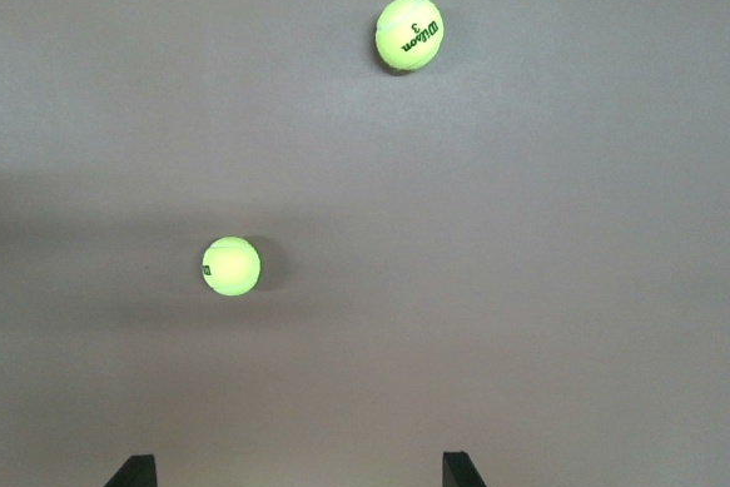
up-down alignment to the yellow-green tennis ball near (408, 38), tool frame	265 millimetres up
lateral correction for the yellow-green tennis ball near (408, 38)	Right
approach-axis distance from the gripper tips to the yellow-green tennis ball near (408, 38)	342 millimetres
